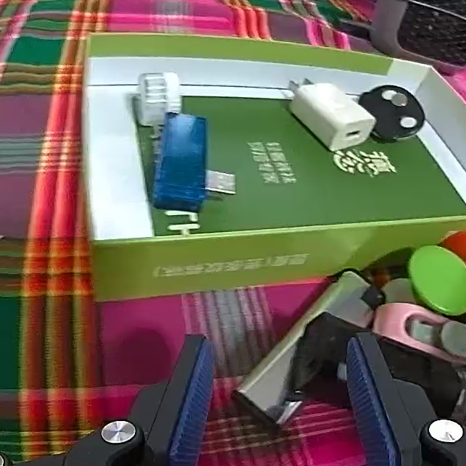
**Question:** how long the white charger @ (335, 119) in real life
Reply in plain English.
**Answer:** About 4.9 cm.

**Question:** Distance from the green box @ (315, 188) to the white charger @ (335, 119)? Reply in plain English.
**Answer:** Somewhere around 4.4 cm.

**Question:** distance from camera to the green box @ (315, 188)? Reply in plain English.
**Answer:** Roughly 22.5 cm.

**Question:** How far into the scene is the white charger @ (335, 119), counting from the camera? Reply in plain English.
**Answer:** Looks like 23.9 cm.

